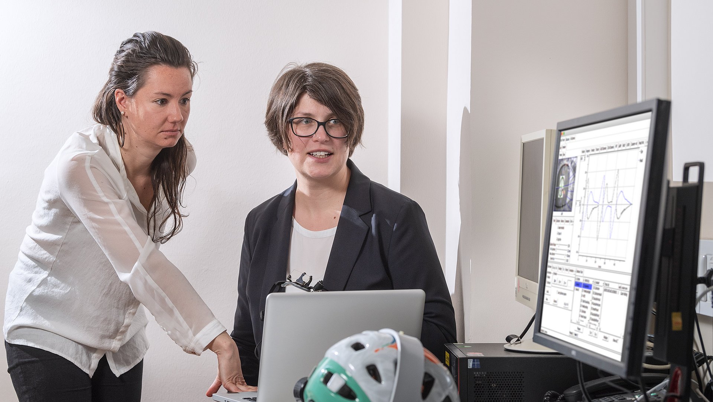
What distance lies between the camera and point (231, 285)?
7.24 feet

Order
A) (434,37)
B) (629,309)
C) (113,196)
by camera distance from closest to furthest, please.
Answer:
(629,309)
(113,196)
(434,37)

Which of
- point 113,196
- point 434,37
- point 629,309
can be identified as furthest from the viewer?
point 434,37

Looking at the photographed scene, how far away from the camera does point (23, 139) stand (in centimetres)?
213

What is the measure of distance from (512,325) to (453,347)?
691 mm

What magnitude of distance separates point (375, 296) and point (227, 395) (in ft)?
1.42

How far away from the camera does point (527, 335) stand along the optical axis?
5.84 feet

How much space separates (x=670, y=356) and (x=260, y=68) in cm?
193

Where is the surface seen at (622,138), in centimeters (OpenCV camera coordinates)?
(38, -9, 71)

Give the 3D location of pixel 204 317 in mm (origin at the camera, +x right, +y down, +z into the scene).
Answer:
(-407, 311, 1317)

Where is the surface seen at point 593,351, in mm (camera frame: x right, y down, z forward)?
(350, 222, 726)

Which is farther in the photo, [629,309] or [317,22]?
[317,22]

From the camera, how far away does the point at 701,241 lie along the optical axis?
4.18ft

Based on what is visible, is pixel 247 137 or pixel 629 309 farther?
pixel 247 137

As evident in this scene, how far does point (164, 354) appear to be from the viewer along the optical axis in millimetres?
2186

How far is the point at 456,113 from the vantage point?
193cm

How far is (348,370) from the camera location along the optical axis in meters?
0.70

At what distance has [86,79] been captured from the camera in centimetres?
216

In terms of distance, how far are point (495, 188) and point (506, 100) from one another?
31cm

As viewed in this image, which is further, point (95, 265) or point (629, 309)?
point (95, 265)

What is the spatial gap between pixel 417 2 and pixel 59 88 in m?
1.59

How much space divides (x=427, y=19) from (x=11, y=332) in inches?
72.8

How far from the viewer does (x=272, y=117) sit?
169 cm
